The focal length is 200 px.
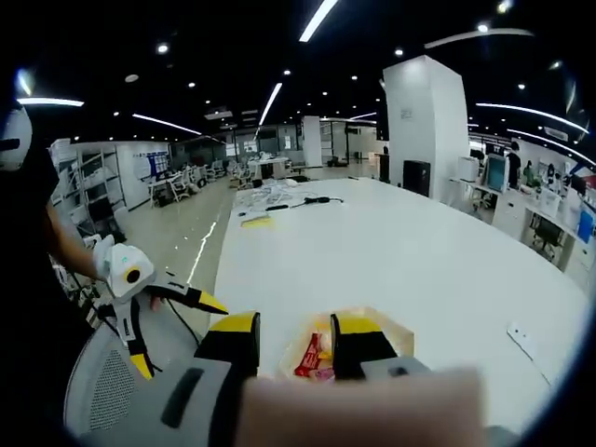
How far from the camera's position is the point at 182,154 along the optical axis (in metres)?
5.633

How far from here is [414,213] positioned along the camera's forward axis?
0.811 m

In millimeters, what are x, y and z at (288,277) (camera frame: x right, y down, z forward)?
(-19, 125, 478)

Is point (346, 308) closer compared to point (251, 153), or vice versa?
point (346, 308)

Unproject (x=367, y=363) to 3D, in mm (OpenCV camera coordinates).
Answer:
(26, 49, 55)

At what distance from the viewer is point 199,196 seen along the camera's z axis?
5.220 m

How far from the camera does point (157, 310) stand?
243 millimetres

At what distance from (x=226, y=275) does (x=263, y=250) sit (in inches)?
6.03

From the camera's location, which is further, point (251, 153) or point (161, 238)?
point (251, 153)

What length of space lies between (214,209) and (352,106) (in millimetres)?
5001

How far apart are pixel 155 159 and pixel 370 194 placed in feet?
24.069

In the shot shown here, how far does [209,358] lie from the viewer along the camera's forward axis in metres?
0.057

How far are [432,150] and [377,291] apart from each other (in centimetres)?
261.5

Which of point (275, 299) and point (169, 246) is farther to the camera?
point (169, 246)

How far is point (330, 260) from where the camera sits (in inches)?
21.12

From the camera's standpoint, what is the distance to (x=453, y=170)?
2134 millimetres

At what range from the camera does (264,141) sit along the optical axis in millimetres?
5660

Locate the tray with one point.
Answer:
(396, 326)
